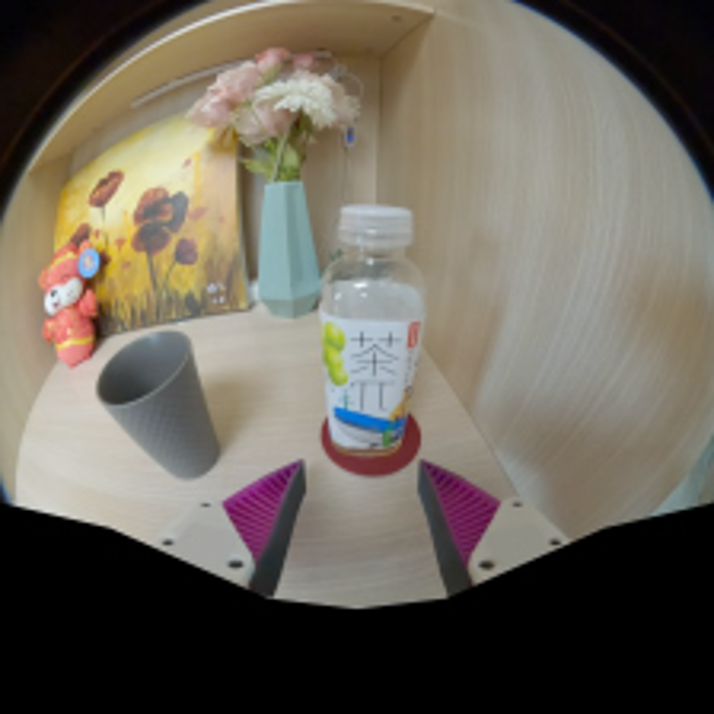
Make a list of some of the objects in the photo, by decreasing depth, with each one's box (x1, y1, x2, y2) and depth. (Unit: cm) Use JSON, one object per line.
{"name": "light blue vase", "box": [258, 182, 322, 319], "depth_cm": 34.8}
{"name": "red round coaster", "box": [322, 414, 421, 475], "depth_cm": 22.5}
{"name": "gray cup", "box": [96, 332, 220, 478], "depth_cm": 19.4}
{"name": "clear plastic bottle", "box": [319, 204, 424, 456], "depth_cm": 14.0}

